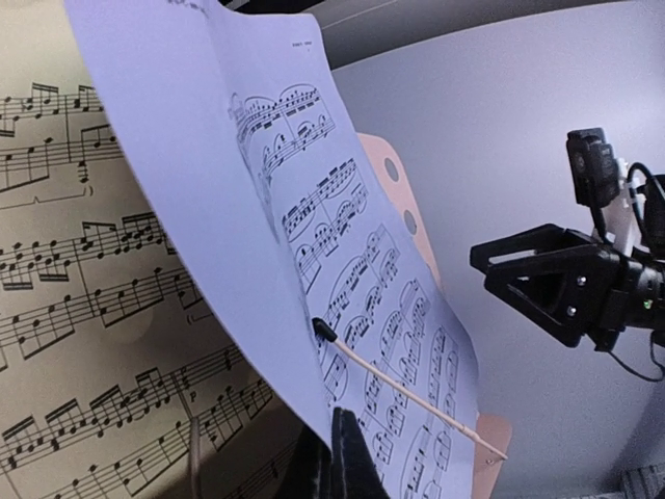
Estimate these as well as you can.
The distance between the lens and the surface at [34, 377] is 6 cm.
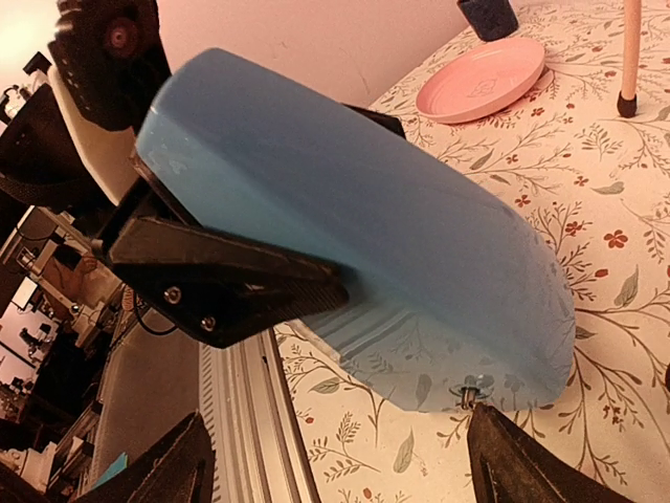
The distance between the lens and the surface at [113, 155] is 12 cm.
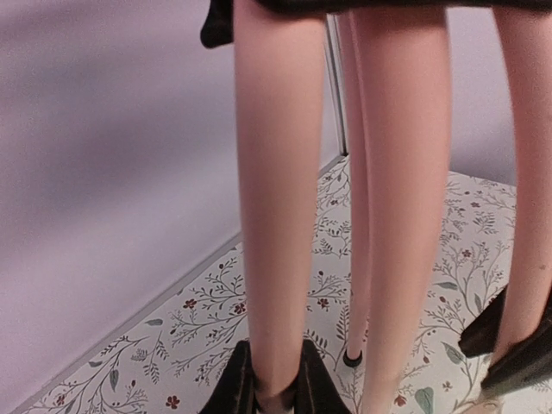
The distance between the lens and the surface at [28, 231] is 27 cm.
